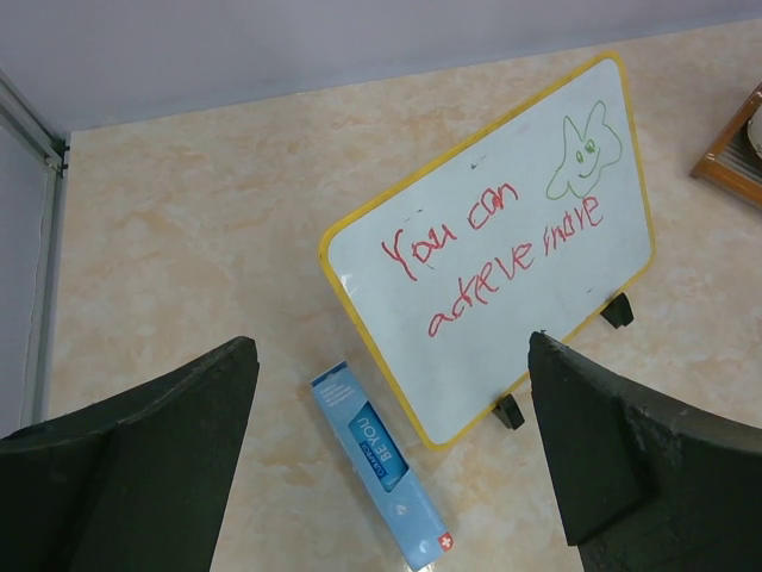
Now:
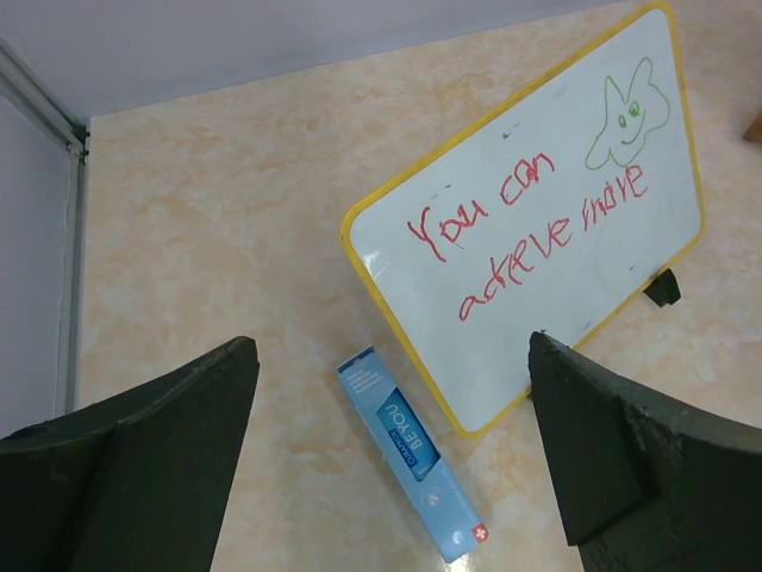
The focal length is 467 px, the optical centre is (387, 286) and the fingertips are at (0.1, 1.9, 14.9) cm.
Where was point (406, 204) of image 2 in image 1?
[381, 226]
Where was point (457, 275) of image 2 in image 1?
[427, 294]
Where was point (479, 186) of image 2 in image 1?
[448, 211]
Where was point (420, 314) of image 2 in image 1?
[392, 329]
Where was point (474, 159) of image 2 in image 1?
[444, 186]
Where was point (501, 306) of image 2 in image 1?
[468, 324]
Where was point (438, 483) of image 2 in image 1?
[406, 493]
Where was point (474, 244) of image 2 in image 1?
[443, 265]
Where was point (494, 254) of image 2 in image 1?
[462, 274]
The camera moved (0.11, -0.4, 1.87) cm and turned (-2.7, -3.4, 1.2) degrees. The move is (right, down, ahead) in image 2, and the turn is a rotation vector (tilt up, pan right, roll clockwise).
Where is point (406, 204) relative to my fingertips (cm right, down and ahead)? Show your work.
Same point in image 1: (381, 226)
Lens distortion: small
Without the rotation = (381, 226) rotated by (2.7, 3.4, -1.2) degrees = (407, 203)
Parallax in x = 407 - 406 = 1 px, too small to triangulate
Depth by eye ≈ 28.2 cm
Right of the camera = (x - centre x) × depth / focal length = (406 - 387) × 28.2 / 467 = 1.1 cm
Down from the camera = (y - centre y) × depth / focal length = (204 - 286) × 28.2 / 467 = -5.0 cm
From the fingertips = (right, down, depth) - fingertips = (1.1, -5.0, 28.2) - (0.1, 1.9, 14.9) = (1.0, -6.9, 13.3) cm
Between the fingers? no
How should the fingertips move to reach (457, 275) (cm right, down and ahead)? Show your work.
Same point in image 1: (427, 294)
Lens distortion: small
Without the rotation = (427, 294) rotated by (2.7, 3.4, -1.2) degrees = (455, 271)
Parallax in y = 271 - 275 = -4 px, too small to triangulate
Depth by eye ≈ 31.3 cm
Right of the camera = (x - centre x) × depth / focal length = (457 - 387) × 31.3 / 467 = 4.7 cm
Down from the camera = (y - centre y) × depth / focal length = (275 - 286) × 31.3 / 467 = -0.7 cm
From the fingertips = (right, down, depth) - fingertips = (4.7, -0.7, 31.3) - (0.1, 1.9, 14.9) = (4.6, -2.6, 16.4) cm
Between the fingers? no
